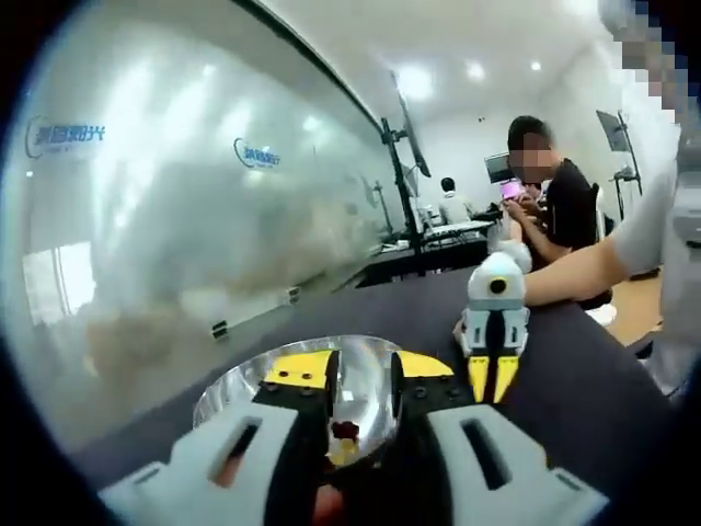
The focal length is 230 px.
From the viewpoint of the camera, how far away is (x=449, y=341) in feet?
1.100

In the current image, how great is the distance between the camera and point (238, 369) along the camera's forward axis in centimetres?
21.6

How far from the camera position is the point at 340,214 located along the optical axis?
1298 millimetres

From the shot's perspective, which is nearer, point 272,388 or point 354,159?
point 272,388

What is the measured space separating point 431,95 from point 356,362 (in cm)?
334.6

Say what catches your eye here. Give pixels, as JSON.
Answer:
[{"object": "frosted glass wall", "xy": [164, 208]}]

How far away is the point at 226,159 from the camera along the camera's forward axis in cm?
57.9

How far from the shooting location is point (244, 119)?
0.649 meters

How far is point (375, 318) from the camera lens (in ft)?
1.734

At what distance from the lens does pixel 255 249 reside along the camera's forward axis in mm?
686

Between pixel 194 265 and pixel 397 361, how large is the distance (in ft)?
1.854

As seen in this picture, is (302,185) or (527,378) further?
(302,185)

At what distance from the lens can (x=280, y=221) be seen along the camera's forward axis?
0.817 meters

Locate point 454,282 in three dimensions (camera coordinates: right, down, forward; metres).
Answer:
(0.279, 0.077, 0.627)

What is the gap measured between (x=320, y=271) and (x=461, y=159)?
121.85 inches

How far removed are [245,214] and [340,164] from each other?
88.3cm

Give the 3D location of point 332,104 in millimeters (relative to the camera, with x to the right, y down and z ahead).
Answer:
(-181, -1082, 1405)

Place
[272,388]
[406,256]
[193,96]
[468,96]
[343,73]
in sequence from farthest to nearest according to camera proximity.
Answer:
[468,96] → [343,73] → [406,256] → [193,96] → [272,388]
